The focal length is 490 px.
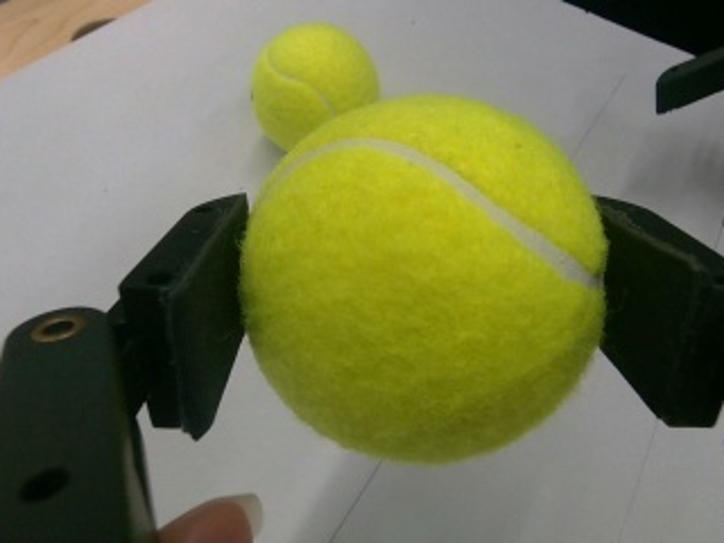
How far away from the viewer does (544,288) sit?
79 millimetres

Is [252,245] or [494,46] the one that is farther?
[494,46]

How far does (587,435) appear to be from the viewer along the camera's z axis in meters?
0.21

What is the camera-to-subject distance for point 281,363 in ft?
0.30

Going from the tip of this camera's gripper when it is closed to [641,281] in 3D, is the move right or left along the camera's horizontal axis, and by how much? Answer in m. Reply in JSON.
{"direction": "right", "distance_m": 0.042}

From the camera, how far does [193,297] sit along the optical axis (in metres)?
0.08

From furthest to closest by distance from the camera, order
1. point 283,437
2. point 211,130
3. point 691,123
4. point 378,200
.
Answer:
point 691,123 → point 211,130 → point 283,437 → point 378,200

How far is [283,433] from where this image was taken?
197mm

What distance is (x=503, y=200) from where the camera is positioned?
78 mm

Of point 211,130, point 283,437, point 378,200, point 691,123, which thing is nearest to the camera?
point 378,200

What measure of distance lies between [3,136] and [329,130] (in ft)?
0.86

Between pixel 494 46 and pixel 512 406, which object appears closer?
pixel 512 406

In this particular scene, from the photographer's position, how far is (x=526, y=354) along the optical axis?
8.0cm

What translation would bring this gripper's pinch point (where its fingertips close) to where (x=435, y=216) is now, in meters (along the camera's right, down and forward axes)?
(0.002, -0.004, -0.030)

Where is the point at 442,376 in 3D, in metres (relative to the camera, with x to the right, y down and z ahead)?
(0.013, 0.017, 0.080)

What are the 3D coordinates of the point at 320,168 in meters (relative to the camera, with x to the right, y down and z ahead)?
(-0.007, -0.018, 0.085)

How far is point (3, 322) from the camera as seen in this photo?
21.3cm

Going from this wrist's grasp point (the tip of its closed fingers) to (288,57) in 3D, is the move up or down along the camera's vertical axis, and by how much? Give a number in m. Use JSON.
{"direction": "up", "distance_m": 0.096}

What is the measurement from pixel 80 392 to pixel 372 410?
44mm

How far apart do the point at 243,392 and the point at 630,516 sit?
16.3cm

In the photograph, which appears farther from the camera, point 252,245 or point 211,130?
point 211,130

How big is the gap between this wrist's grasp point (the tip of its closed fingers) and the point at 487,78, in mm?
270

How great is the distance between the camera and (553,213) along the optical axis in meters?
0.08

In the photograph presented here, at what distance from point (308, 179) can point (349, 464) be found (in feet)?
0.46

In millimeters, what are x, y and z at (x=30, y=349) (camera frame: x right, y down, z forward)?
(-47, 11, 71)

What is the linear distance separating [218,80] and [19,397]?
0.28m

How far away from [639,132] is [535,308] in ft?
0.98
